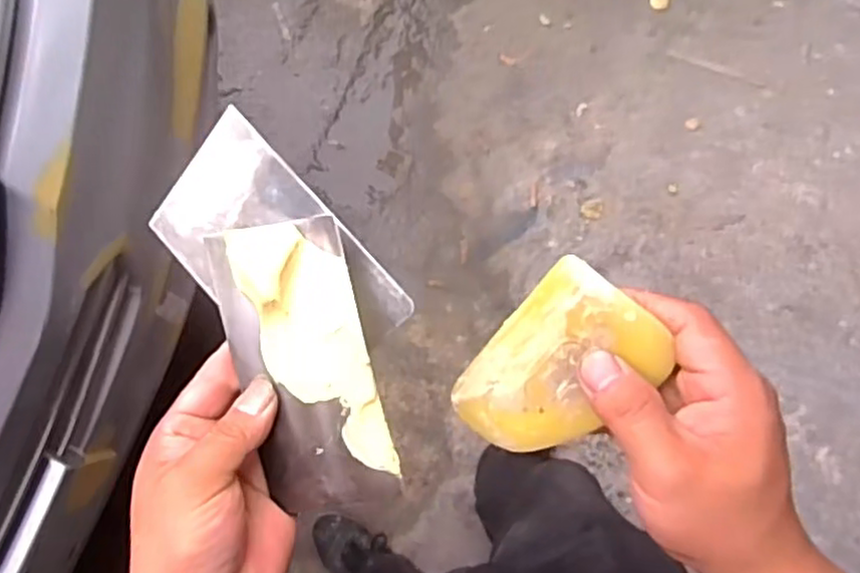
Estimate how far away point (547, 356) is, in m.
0.320
